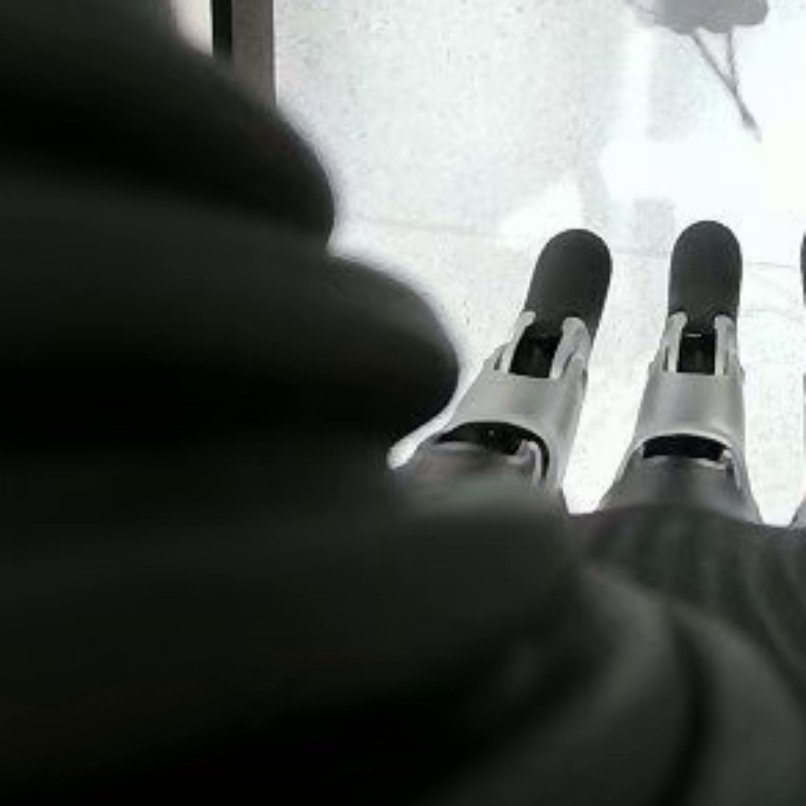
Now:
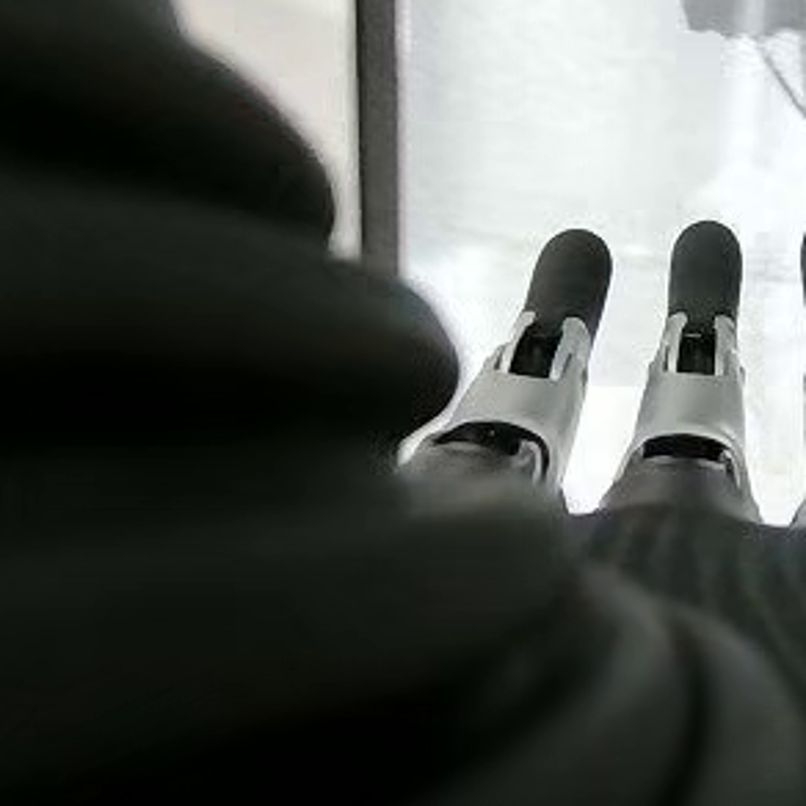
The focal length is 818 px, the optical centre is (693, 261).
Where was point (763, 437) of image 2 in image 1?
hidden
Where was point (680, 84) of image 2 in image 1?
[573, 56]
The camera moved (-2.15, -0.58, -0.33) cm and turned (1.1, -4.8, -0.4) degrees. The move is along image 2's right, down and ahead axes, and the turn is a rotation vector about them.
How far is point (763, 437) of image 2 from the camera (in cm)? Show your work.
Match in image 1: hidden, so can't triangulate
Depth by eye ≈ 55.2 cm
